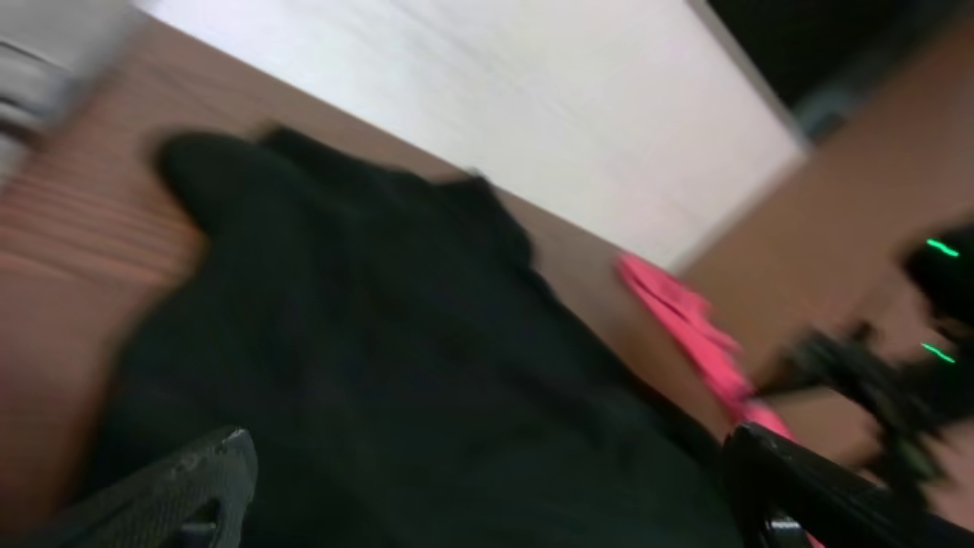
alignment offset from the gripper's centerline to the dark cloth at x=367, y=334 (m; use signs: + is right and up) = (-0.086, -0.116)
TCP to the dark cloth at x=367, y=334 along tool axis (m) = 0.220
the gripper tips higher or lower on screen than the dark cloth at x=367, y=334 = lower
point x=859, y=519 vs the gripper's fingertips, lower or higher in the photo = lower
